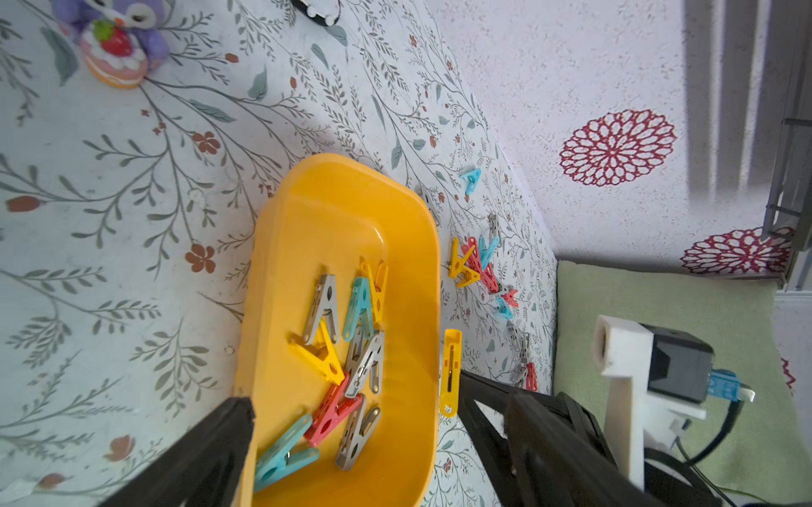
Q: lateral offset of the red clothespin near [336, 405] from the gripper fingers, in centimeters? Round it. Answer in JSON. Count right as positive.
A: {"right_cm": -4}
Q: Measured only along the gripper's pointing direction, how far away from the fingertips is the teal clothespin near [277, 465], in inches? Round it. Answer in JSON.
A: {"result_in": 2}
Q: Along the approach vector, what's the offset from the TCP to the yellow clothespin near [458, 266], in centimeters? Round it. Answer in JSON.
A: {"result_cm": 29}
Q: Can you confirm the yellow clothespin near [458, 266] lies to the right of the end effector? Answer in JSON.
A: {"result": true}
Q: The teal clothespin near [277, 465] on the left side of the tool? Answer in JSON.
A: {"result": true}
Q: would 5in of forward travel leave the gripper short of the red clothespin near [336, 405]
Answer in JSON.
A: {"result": false}
